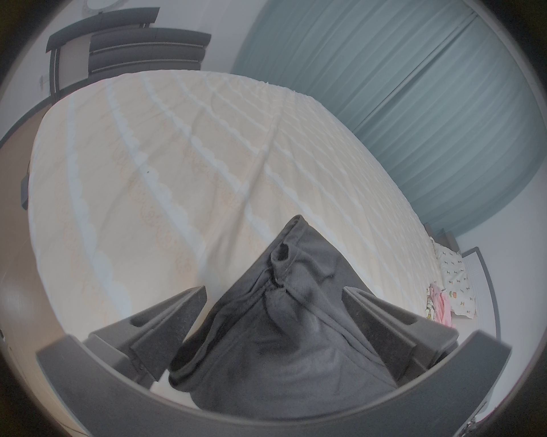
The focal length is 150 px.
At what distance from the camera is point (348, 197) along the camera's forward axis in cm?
30.5

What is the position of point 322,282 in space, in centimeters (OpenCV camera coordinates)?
(5.4, 6.9, 14.9)

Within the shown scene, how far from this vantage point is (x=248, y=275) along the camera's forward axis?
0.12 meters

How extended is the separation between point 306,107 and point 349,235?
68.0 centimetres

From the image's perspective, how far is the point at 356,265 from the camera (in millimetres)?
210

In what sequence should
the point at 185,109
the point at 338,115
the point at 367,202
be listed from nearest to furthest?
the point at 185,109 < the point at 367,202 < the point at 338,115

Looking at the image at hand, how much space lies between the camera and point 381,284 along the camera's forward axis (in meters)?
0.22

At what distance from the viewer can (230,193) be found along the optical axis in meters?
0.16

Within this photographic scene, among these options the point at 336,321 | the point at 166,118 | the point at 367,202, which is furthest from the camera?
the point at 367,202

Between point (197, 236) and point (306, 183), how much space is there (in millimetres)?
189

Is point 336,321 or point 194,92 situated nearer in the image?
point 336,321

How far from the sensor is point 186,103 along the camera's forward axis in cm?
20.5

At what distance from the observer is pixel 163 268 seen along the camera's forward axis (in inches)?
3.70

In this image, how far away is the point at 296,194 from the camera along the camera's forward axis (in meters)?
0.22

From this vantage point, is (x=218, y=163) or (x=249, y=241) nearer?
(x=249, y=241)

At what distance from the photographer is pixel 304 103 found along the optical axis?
64.3 cm

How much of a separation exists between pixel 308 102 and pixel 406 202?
960 millimetres

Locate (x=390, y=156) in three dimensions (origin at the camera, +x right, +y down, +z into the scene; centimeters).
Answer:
(109.8, -57.7, 108.2)

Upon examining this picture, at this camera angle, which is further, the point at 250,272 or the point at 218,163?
the point at 218,163

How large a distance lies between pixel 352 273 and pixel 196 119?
33.4cm

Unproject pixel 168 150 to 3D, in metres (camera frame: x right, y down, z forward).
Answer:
(-0.124, -0.080, 0.144)

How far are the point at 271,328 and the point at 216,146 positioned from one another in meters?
0.22

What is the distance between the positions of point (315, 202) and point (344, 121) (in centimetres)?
141.8
